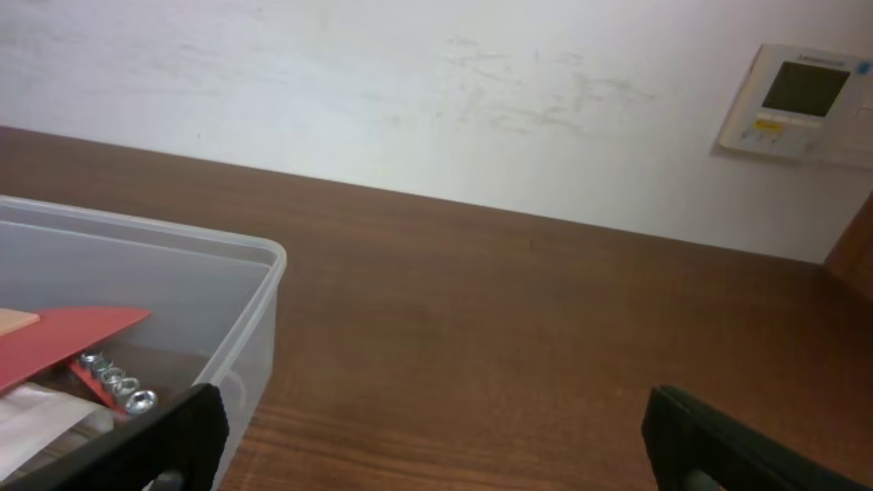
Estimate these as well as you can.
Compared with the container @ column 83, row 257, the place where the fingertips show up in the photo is lower.
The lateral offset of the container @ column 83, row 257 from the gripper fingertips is 22.5 cm left.
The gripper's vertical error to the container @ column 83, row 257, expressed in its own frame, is 5.3 cm down.
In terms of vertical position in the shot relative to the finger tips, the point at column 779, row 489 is further down.
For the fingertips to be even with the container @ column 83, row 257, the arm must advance 17.9 cm.
